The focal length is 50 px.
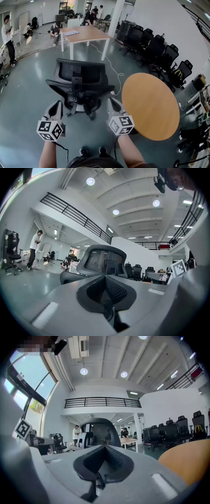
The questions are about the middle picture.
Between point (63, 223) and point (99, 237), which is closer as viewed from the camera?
point (63, 223)

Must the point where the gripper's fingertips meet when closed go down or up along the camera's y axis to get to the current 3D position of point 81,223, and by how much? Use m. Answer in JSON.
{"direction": "up", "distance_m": 1.775}

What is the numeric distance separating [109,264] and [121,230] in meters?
7.948

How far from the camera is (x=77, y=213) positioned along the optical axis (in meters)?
2.260

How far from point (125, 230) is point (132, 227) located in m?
1.152

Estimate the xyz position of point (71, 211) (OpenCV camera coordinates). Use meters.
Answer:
(-1.857, -2.262, 2.029)

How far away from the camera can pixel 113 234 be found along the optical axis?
24.314ft

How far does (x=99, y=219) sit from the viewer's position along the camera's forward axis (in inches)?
147.53

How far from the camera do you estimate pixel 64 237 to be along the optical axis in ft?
13.293

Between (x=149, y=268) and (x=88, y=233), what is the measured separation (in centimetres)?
412.2

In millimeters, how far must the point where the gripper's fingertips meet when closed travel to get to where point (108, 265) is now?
123

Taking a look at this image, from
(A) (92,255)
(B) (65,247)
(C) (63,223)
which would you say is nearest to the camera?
(A) (92,255)

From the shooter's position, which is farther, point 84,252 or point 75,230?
point 84,252

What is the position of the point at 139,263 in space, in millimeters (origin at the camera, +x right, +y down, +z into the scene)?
(2488, 905, 3021)

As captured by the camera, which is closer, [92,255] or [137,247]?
[92,255]

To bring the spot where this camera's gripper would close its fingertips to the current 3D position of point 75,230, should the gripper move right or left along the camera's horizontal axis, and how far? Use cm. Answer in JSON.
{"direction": "left", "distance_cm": 156.5}

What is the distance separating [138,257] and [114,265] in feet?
12.513

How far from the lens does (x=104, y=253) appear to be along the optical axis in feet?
0.982

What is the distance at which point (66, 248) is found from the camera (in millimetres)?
5924

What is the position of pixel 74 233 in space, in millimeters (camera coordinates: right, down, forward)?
(-2219, -1262, 3156)

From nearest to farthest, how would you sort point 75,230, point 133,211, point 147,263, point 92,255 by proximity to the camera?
point 92,255 → point 75,230 → point 147,263 → point 133,211

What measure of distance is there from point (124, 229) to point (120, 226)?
0.846 metres

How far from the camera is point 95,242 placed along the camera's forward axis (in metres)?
4.370

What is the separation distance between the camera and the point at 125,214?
176.29 inches

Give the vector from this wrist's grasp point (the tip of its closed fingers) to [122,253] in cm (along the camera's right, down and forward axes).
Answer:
(11.5, -4.0, 22.1)

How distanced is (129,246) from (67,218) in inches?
175.72

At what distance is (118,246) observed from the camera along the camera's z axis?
4367 mm
